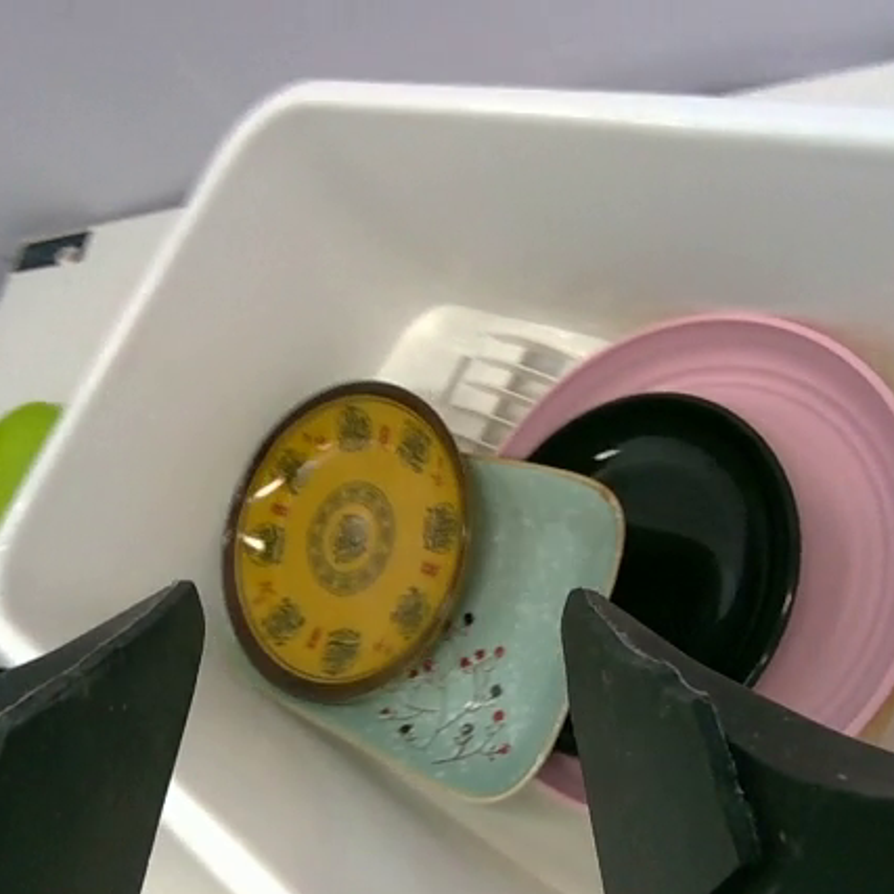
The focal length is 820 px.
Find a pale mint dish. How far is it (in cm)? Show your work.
Pixel: (530, 631)
Edge pixels: (384, 762), (605, 491)
Apparent size = √((605 − 384)² + (762 − 491)²) = 350 px
Real size ≈ 14.2 cm
Distance from the camera = focal length × real size ÷ apparent size = 820 × 14.2 ÷ 350 = 33.3 cm
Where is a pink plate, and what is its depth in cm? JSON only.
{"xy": [855, 482], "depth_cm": 27.4}
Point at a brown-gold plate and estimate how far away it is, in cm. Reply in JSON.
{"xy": [348, 537], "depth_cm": 37.8}
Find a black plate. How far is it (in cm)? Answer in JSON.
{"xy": [687, 534], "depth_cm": 31.5}
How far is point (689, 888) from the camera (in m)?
0.082
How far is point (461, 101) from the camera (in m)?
0.305
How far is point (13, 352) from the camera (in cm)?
74.7
